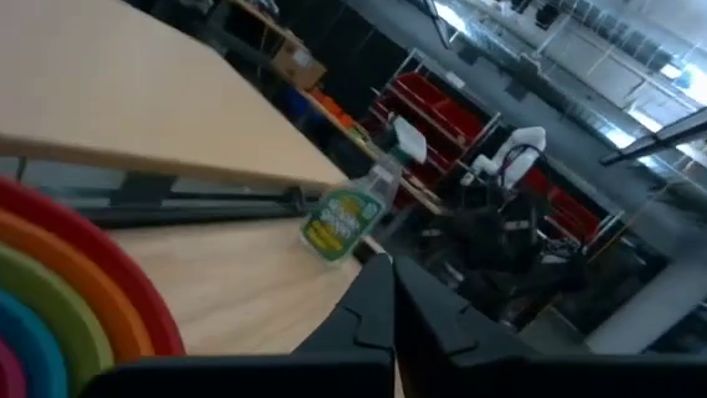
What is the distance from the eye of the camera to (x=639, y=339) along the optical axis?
14.152ft

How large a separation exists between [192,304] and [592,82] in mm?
4865

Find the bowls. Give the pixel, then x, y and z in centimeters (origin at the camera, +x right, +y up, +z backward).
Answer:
[47,287], at (-17.4, -5.0, -22.9)

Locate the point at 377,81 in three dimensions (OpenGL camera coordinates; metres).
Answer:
(0.306, 1.479, -5.065)

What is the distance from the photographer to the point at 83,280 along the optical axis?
0.24 m

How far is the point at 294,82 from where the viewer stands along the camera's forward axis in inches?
135.60

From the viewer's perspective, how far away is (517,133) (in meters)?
2.78

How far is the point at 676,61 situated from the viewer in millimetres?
3660

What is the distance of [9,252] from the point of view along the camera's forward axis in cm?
22.8

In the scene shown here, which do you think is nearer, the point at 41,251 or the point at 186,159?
the point at 41,251

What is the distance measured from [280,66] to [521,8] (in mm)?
2834

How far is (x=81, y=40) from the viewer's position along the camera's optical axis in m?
0.72

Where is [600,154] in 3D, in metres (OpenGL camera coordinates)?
(2.868, 0.517, -4.572)

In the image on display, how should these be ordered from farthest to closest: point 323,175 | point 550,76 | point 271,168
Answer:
point 550,76 > point 323,175 > point 271,168

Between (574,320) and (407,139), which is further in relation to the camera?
(574,320)

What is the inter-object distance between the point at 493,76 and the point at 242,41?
2945 mm

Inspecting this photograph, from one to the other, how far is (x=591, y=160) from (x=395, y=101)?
7.913 feet

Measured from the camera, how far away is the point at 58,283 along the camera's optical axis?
234 millimetres
